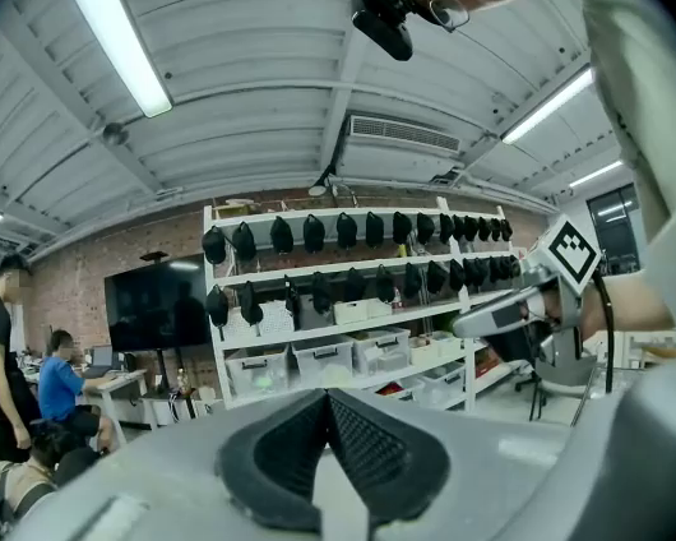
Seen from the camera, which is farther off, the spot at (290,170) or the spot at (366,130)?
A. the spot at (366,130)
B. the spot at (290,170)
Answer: B. the spot at (290,170)
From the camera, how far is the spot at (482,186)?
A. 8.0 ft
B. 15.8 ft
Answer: A. 8.0 ft
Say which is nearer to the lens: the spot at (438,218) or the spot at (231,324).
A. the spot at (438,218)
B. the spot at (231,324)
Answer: B. the spot at (231,324)
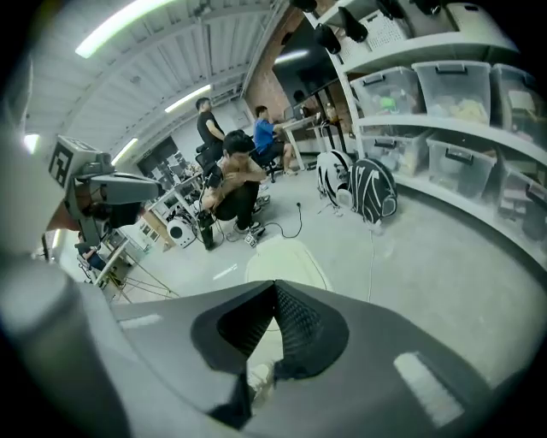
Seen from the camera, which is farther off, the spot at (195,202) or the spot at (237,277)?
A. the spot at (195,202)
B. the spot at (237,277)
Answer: A. the spot at (195,202)
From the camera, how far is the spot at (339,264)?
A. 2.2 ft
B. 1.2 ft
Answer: A. 2.2 ft
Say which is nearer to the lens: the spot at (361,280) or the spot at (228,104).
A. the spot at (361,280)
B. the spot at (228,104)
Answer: A. the spot at (361,280)
